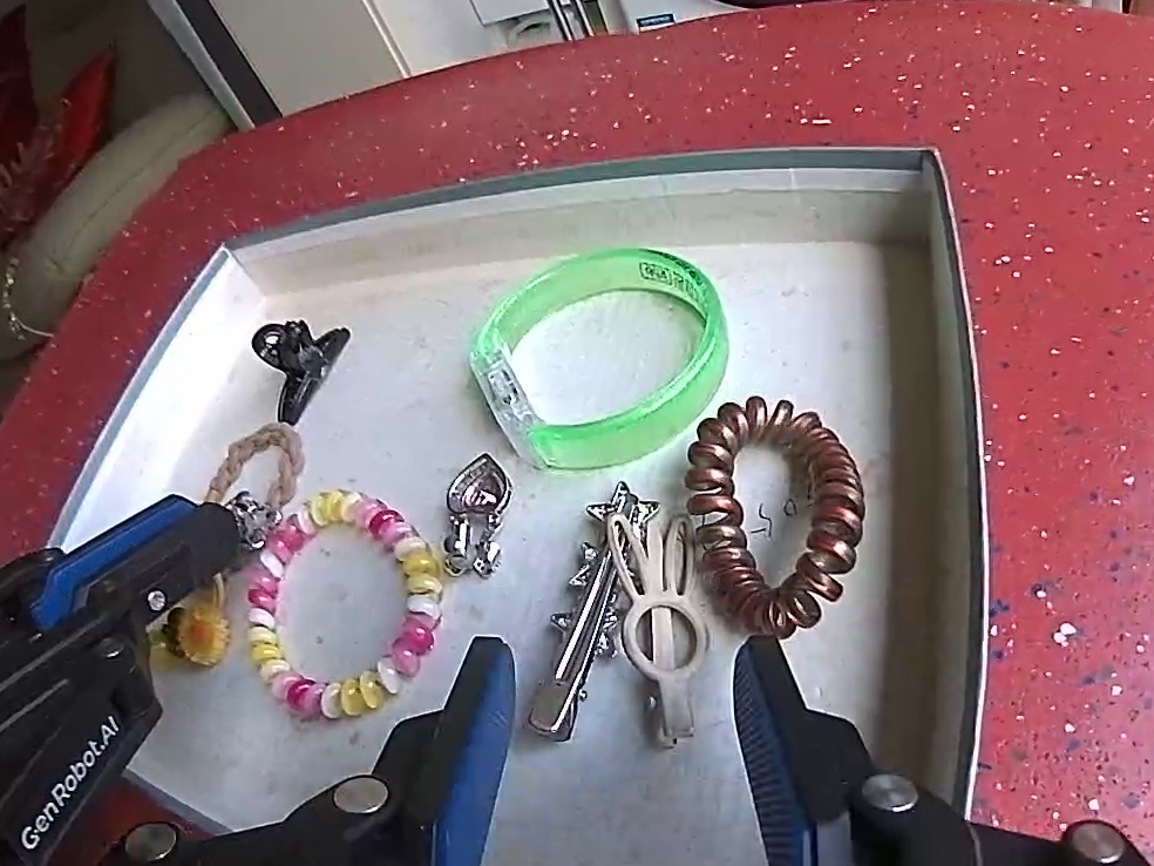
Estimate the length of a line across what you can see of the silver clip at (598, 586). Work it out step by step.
Actual size: about 6.2 cm
Edges: (552, 738), (629, 487)
Size in pixels = sqrt((629 - 552)^2 + (738 - 487)^2) = 263 px
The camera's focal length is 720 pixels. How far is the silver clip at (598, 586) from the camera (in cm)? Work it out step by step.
Depth = focal length * actual size / size in pixels = 720 * 6.2 / 263 = 17.0 cm
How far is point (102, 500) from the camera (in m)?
0.23
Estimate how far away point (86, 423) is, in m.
0.31
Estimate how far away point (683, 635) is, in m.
0.16
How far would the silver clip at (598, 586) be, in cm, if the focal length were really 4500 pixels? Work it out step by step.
Depth = focal length * actual size / size in pixels = 4500 * 6.2 / 263 = 106.1 cm
